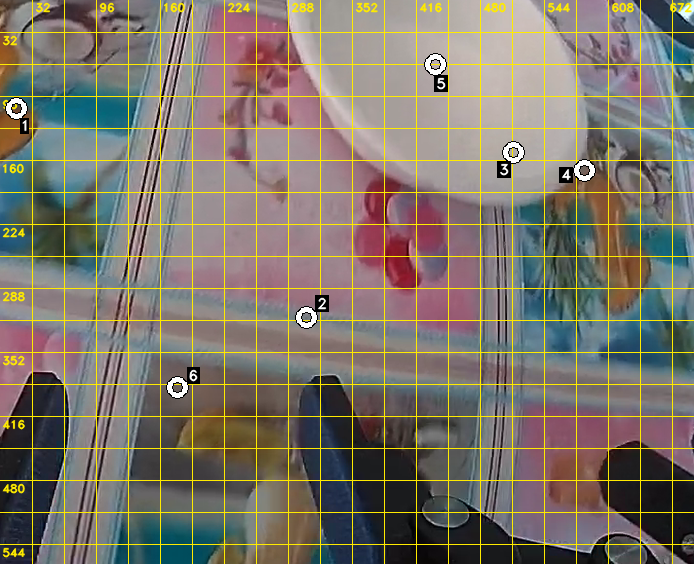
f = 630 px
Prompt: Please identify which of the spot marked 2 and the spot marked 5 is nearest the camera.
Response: the spot marked 2

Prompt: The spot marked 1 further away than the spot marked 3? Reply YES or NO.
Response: NO

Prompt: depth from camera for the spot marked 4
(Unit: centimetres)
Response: about 29.7 cm

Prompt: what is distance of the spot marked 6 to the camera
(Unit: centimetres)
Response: about 19.9 cm

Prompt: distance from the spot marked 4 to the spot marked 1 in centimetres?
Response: about 25.7 cm

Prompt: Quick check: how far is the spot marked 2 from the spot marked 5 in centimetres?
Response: about 13.0 cm

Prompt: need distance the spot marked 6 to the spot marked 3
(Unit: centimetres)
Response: about 15.7 cm

